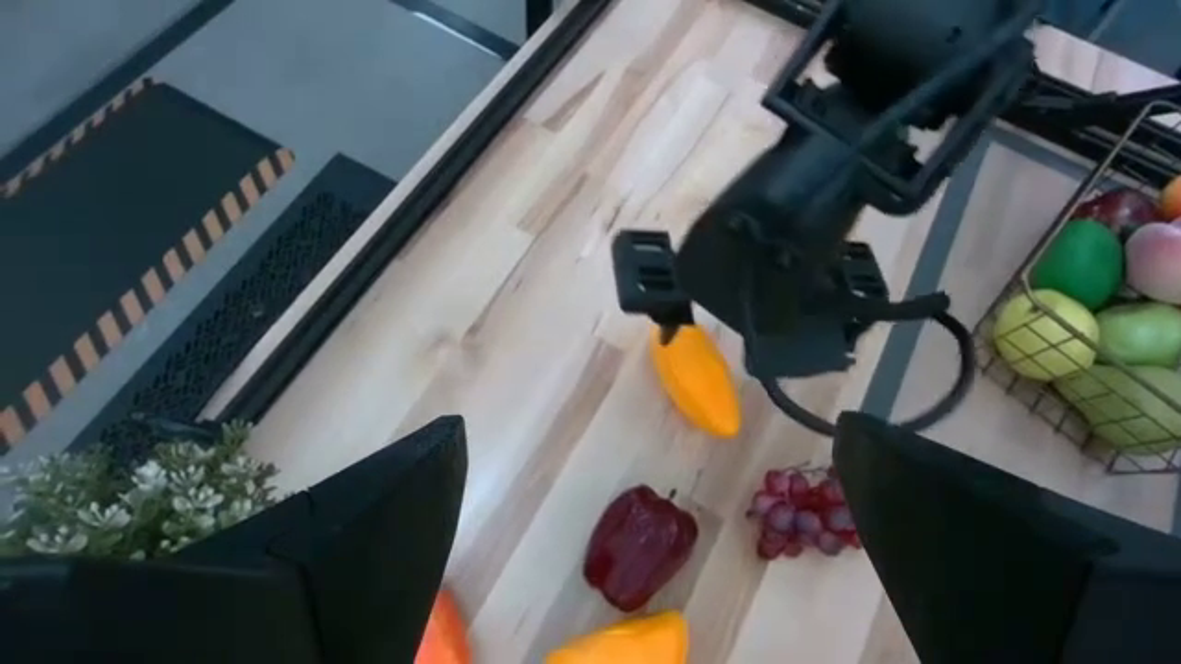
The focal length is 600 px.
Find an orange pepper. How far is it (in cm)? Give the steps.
Pixel: (691, 362)
Opposite edges: (666, 392), (728, 367)
Span in pixels = √((728 - 666)² + (392 - 367)²) = 67 px
True span ≈ 5.3 cm
Depth = focal length × true span / span in pixels = 600 × 5.3 / 67 = 47.5 cm
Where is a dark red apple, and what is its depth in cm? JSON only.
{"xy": [1121, 205], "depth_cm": 54.2}
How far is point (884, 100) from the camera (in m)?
0.257
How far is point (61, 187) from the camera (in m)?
1.518
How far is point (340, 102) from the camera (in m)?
1.720
